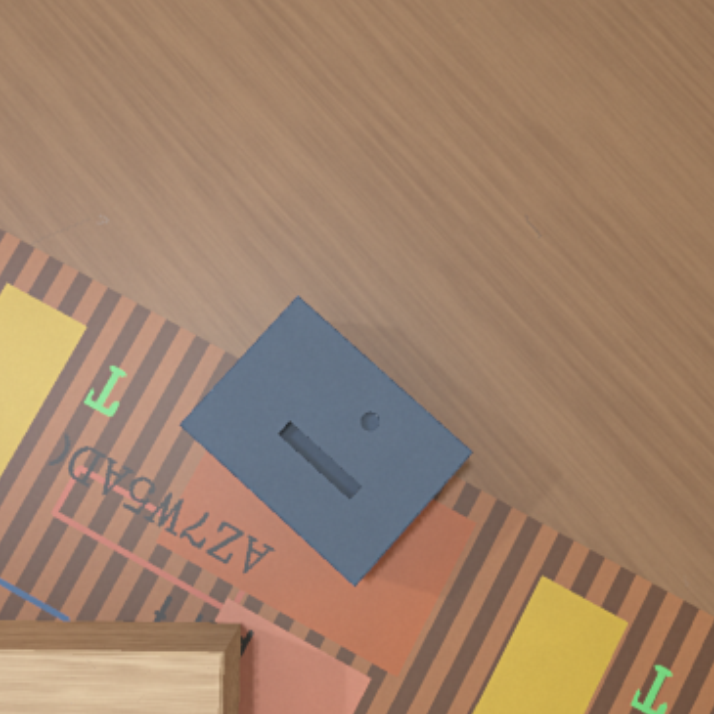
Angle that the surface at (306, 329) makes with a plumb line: 90°
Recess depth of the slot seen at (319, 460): 0.6 centimeters
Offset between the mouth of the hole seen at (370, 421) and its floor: 0.3 centimeters
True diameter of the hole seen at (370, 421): 0.5 centimeters
